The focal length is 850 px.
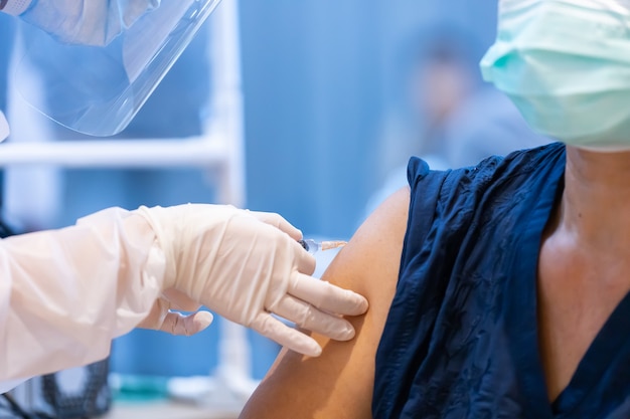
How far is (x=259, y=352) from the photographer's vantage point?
327cm

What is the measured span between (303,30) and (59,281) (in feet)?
8.00

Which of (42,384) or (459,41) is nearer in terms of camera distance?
(42,384)

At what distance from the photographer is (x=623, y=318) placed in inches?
45.1

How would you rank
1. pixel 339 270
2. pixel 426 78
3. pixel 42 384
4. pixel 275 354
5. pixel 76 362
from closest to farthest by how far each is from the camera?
pixel 76 362, pixel 339 270, pixel 42 384, pixel 275 354, pixel 426 78

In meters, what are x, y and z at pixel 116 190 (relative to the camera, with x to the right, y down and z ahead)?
(-0.66, -0.06, 2.85)

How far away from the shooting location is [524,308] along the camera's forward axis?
1.19 m

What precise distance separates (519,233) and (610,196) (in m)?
0.14

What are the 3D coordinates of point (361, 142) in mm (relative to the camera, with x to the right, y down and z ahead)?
(200, -288, 3631)

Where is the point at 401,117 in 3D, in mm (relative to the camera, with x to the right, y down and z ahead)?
(380, -408, 3756)

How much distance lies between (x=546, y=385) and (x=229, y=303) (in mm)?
443

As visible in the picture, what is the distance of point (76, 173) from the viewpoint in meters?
2.77

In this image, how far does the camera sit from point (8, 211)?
2426 millimetres

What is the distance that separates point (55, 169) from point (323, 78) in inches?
48.9

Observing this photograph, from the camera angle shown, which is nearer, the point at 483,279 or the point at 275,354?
the point at 483,279

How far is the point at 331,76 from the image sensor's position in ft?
11.5

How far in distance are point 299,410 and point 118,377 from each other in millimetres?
1500

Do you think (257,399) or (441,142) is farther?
(441,142)

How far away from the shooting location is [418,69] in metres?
3.86

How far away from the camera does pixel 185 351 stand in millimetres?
2982

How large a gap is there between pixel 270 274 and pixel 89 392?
1.12m

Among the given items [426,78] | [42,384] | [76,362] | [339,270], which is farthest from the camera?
[426,78]

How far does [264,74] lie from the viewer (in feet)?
10.8
